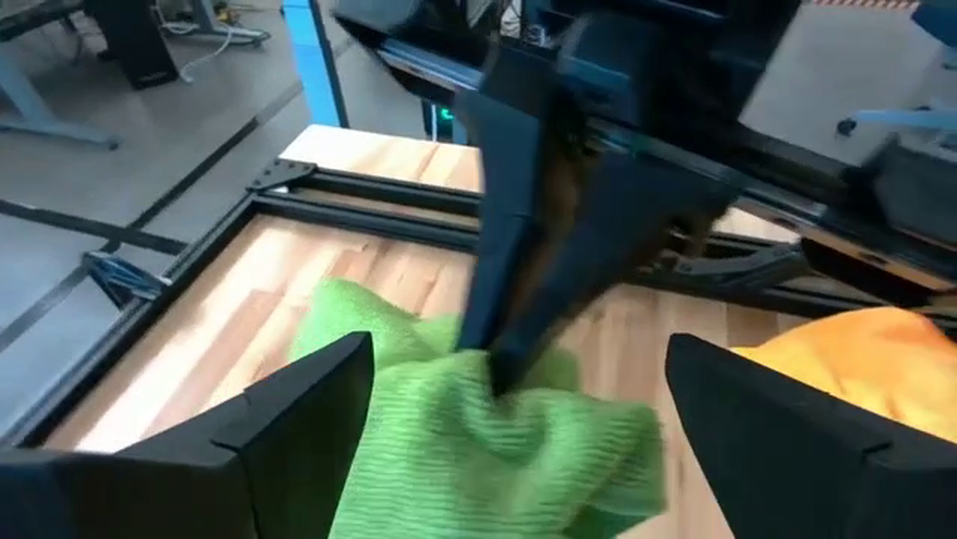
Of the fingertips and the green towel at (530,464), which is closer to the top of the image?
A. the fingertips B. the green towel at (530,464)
A.
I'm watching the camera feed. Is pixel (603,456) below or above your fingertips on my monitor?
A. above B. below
B.
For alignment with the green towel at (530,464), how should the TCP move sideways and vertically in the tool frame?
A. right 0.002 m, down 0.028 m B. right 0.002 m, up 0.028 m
A.
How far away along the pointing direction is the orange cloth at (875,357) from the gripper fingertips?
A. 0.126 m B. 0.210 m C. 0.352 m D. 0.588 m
B.
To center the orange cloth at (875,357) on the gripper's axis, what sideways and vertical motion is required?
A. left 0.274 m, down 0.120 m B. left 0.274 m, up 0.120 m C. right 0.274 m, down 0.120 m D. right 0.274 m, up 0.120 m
C.
